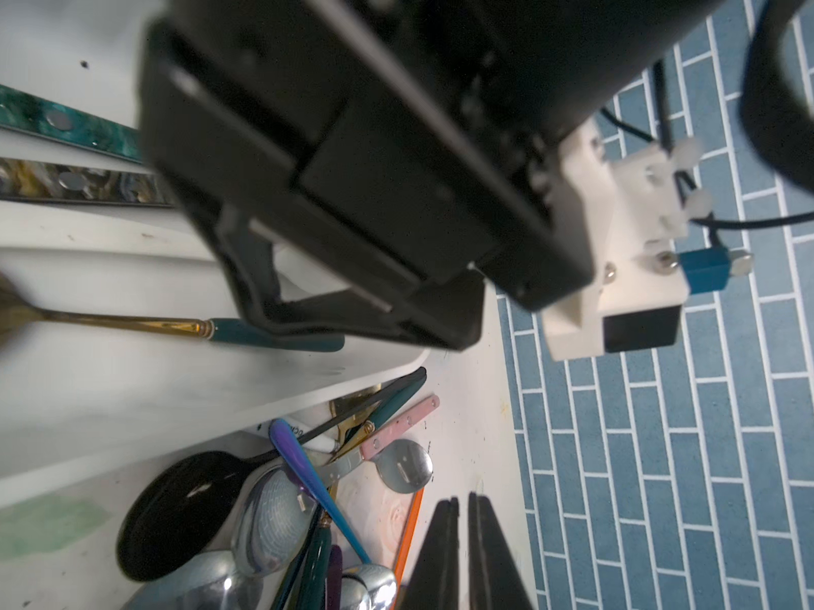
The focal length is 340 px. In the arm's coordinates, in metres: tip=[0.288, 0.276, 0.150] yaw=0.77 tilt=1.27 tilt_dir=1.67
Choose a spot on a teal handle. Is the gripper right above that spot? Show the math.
Teal handle: at (232, 331)
Going straight down, the gripper lands at: (187, 488)
Error right in the picture ≈ 0.000 m
Error up in the picture ≈ 0.067 m
Picture right, in the arm's axes = (cos(yaw), sin(yaw)) = (cos(0.77), sin(0.77)) = (0.718, 0.696)
Picture up, in the arm's axes = (-sin(yaw), cos(yaw)) = (-0.696, 0.718)
Move = error right × picture right + error up × picture up = 0.000 × (0.718, 0.696) + 0.067 × (-0.696, 0.718) = (-0.047, 0.048) m
Goal = tip + move = (0.288, 0.276) + (-0.047, 0.048) = (0.241, 0.324) m
Distance to move = √((-0.047)² + 0.048²) = 0.067 m
Lined up (within 0.02 m)? 0.067 ≥ 0.02, so no
